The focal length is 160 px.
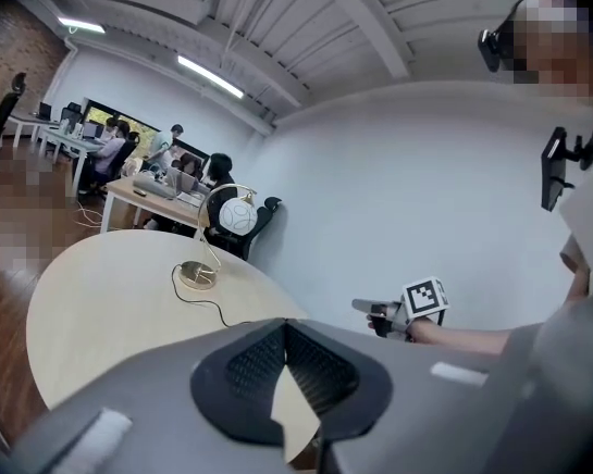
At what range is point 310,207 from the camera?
152.8cm

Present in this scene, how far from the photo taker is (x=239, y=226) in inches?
20.44

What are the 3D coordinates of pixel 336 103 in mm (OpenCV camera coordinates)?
(524, -1659, 1720)

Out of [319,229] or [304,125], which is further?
[304,125]

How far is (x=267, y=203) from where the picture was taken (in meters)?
1.867

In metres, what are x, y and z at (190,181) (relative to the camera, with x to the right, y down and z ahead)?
(-1.158, -0.632, 1.566)

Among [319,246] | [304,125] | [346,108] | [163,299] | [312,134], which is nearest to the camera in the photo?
[163,299]

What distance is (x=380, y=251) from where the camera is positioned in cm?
95.8

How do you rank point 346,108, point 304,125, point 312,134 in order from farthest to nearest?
point 304,125
point 312,134
point 346,108

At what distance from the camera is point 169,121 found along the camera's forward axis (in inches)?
97.88

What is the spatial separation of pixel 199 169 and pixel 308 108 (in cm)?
177.1

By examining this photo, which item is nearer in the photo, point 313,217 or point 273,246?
point 313,217

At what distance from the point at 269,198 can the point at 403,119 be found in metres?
1.537

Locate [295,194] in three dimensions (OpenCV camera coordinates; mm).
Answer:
(-9, -472, 1771)

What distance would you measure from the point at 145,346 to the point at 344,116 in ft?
7.612

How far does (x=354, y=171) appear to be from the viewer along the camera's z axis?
1.301 metres

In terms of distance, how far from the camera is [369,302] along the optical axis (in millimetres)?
338

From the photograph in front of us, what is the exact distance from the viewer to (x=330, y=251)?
3.990ft

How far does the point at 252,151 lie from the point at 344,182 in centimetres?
286.6

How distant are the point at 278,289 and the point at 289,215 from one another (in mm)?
970

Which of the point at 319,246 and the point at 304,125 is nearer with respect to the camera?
the point at 319,246

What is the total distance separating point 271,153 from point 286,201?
1408 millimetres

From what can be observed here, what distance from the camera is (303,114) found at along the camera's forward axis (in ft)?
7.439
